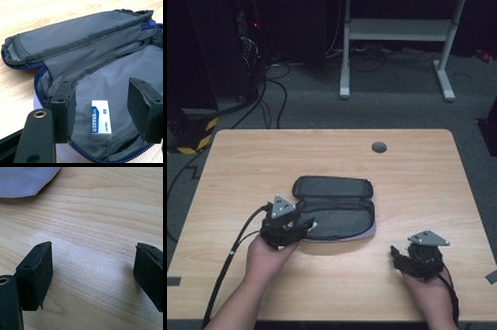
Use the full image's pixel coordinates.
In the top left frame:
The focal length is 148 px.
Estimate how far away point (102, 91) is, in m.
0.18
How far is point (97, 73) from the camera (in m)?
0.20
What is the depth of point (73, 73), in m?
0.19
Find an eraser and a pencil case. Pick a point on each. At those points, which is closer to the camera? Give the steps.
Eraser: pixel (100, 119), depth ≈ 13.9 cm
Pencil case: pixel (133, 68), depth ≈ 20.6 cm
Depths: 13.9 < 20.6
Answer: eraser
